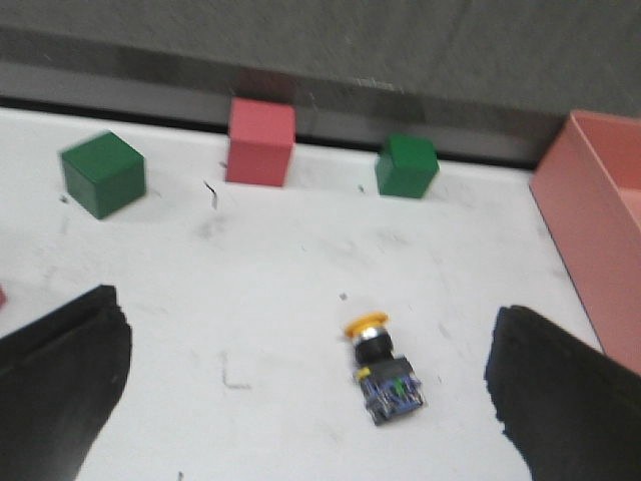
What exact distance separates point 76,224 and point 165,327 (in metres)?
0.123

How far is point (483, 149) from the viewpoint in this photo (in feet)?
1.867

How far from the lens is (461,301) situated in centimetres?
45.1

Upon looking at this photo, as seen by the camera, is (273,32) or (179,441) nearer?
(179,441)

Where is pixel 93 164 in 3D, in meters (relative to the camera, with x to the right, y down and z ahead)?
(-0.183, -0.043, 0.397)

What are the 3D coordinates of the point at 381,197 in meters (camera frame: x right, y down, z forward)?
(0.063, -0.021, 0.515)

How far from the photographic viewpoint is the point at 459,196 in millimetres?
542

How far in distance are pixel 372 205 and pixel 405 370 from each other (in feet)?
0.617

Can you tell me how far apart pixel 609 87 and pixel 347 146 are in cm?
32.4

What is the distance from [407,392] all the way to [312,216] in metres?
0.190

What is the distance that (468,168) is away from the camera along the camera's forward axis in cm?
57.7

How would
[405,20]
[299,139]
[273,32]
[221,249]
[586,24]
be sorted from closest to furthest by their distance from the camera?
1. [221,249]
2. [273,32]
3. [299,139]
4. [405,20]
5. [586,24]

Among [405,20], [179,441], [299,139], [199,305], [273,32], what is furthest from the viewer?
[405,20]

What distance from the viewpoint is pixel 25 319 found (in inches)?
13.94

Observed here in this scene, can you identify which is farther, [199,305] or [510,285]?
[510,285]

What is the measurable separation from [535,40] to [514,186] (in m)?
0.204

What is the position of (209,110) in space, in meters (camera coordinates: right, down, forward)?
(-0.114, -0.110, 0.504)

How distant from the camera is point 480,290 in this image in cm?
46.4

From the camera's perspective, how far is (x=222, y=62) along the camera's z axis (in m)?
0.455

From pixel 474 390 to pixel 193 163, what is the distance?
32.8 centimetres

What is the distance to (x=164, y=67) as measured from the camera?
1.507 ft

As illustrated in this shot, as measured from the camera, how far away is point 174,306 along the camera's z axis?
386 mm

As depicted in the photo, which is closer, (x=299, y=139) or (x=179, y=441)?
(x=179, y=441)
